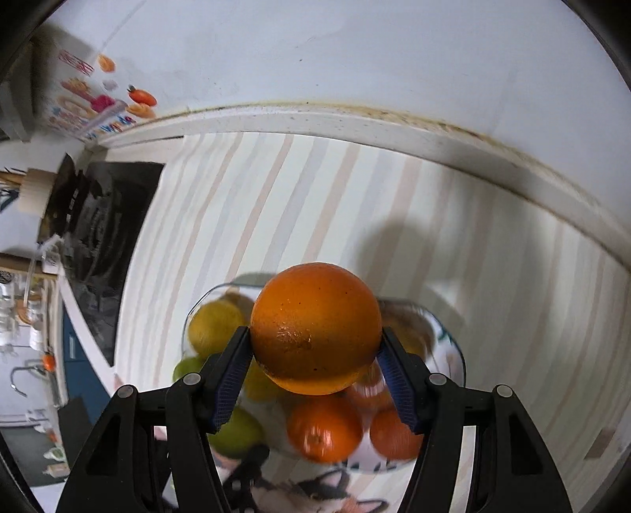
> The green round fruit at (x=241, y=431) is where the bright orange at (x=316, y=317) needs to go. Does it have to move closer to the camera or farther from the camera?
farther
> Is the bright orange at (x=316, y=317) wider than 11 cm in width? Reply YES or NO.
NO
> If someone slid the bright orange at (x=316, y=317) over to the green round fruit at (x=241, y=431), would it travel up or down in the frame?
down
